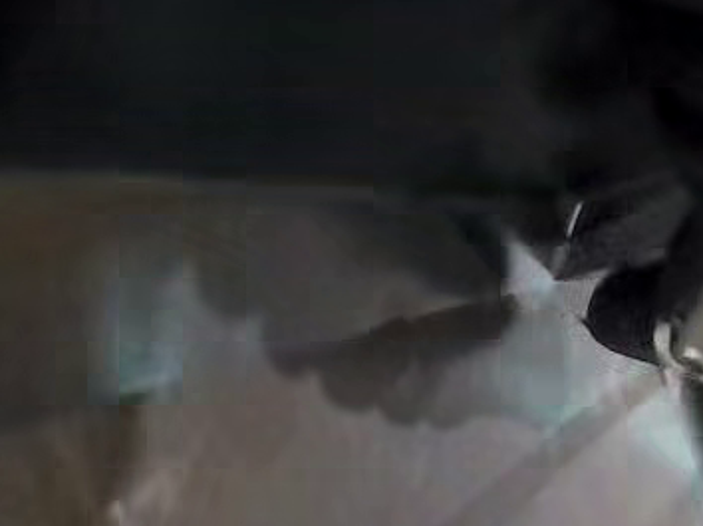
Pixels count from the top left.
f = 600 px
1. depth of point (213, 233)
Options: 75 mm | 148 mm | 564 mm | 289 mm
75 mm
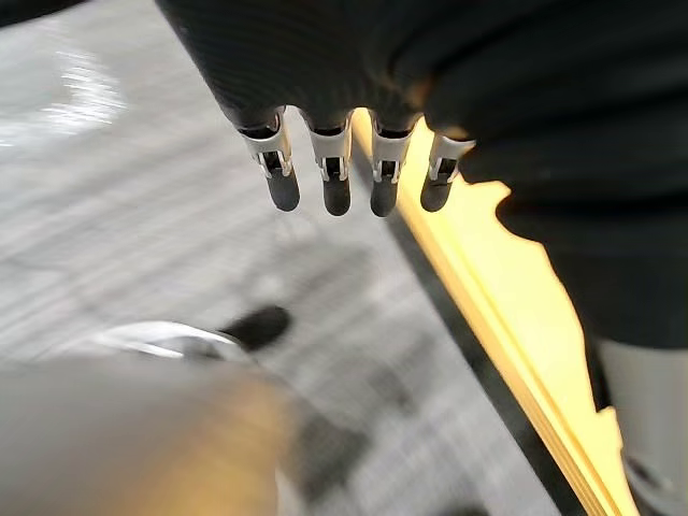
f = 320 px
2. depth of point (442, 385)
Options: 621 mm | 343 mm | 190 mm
621 mm
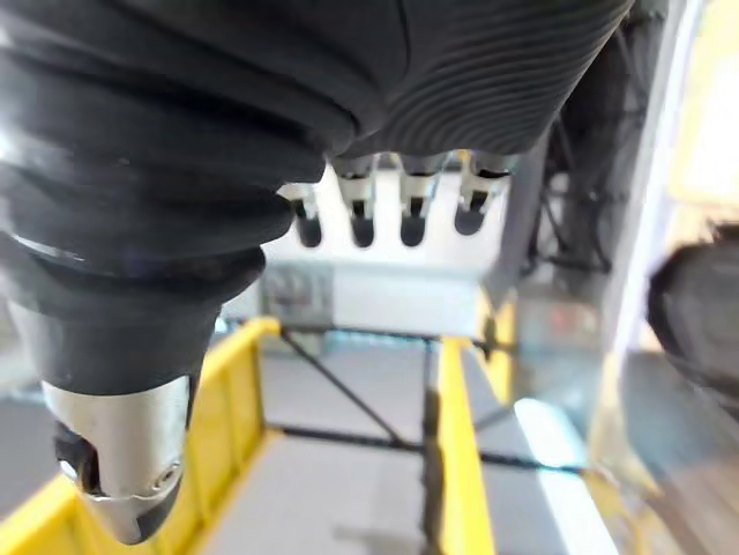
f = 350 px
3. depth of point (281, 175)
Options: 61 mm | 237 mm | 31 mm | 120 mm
61 mm
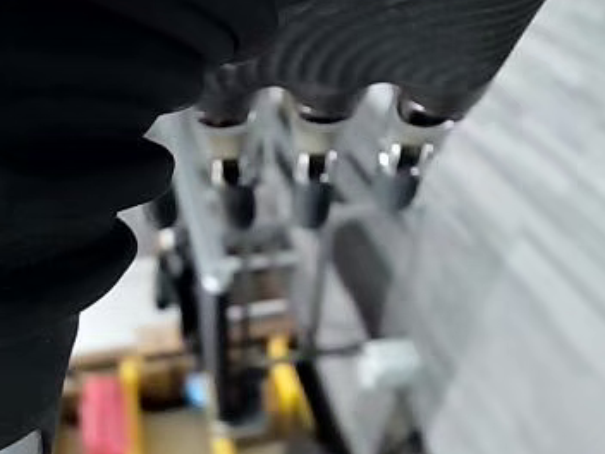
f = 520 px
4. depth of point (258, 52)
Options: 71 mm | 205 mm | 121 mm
71 mm
